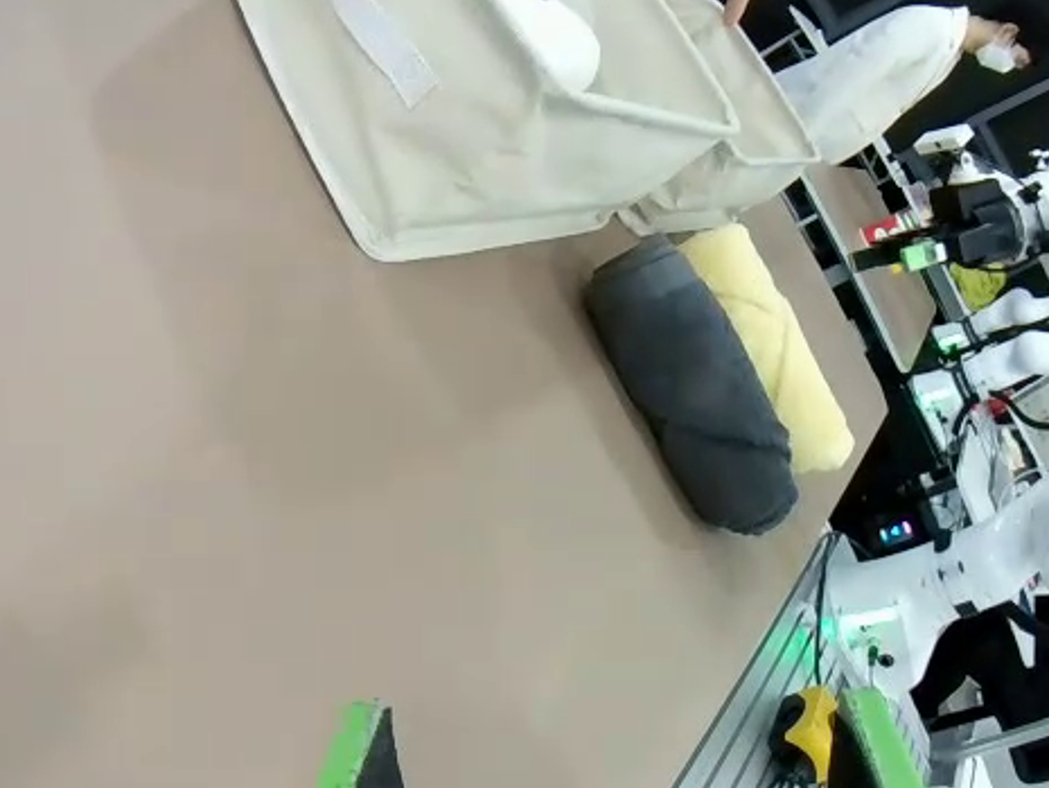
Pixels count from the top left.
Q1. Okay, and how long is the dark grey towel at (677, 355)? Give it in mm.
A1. approximately 204 millimetres

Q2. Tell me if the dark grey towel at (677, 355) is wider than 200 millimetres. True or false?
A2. false

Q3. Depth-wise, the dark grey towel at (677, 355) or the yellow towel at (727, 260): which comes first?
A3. the dark grey towel

